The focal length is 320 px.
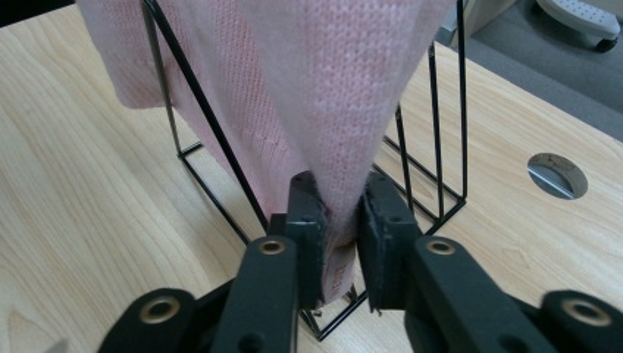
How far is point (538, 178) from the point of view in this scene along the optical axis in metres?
0.277

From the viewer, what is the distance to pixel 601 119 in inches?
43.68

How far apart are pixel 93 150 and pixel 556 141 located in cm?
42.7

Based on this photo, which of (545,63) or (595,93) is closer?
(595,93)

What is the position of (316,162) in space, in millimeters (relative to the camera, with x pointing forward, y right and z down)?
(85, 2, -4)

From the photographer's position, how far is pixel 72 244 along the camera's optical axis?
23.4 centimetres

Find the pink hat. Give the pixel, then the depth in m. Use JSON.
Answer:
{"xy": [346, 133], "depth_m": 0.076}

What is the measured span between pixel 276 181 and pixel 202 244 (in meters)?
0.125

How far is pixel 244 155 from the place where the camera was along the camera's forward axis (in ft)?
0.491

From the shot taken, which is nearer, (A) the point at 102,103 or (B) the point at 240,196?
(B) the point at 240,196

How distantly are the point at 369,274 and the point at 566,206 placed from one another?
26.5cm

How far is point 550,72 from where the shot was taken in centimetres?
124.7

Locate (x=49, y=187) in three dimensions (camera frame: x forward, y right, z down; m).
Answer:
(0.260, -0.215, 0.008)

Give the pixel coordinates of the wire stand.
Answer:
(437, 149)

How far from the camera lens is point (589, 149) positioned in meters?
0.297

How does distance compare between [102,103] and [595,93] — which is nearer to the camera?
[102,103]

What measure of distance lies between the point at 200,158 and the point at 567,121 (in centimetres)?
35.8

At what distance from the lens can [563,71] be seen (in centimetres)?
125.1

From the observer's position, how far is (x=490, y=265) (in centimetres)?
23.3
